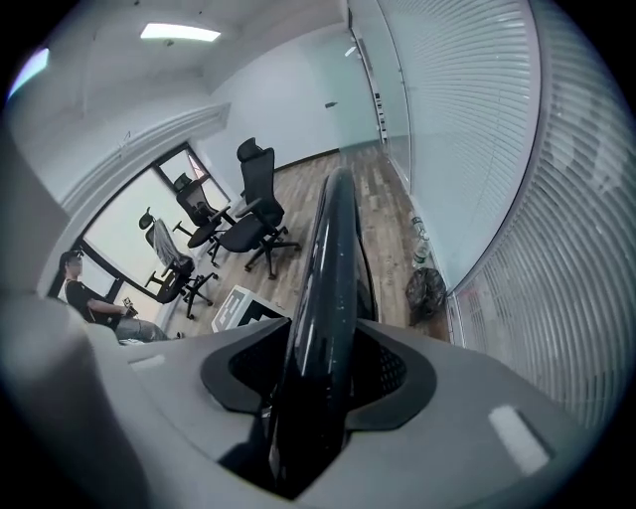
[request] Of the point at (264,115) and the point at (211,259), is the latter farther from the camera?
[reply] no
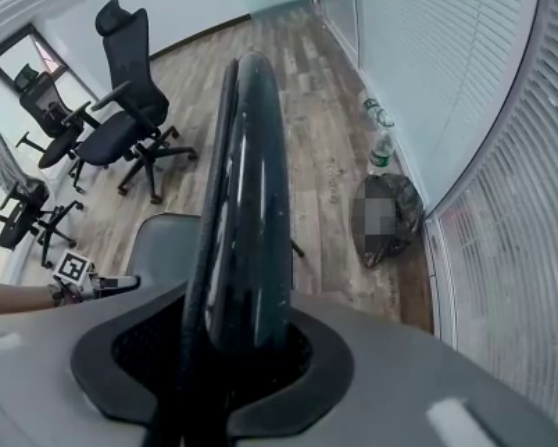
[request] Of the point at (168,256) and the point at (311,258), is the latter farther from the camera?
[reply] yes
